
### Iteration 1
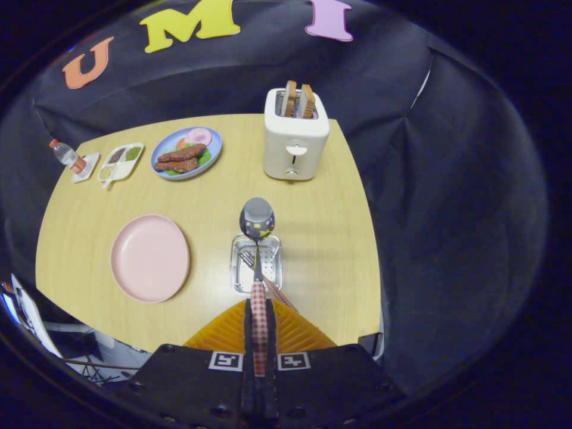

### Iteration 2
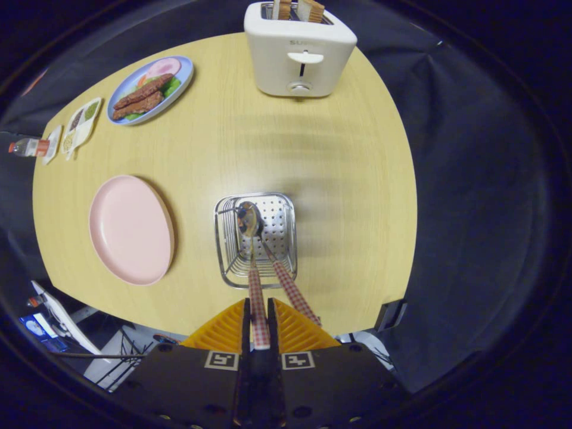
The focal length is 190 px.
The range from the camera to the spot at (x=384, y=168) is 284 mm.
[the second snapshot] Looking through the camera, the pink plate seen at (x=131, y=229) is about 252 mm away.
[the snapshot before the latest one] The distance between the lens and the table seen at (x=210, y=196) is 408 mm.
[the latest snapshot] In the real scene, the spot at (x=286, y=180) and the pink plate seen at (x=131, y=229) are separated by 280 mm, point to point.
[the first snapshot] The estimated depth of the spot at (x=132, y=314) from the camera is 250 mm.
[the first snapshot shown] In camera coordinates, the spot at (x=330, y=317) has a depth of 315 mm.
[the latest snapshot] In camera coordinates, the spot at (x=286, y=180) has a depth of 274 mm.
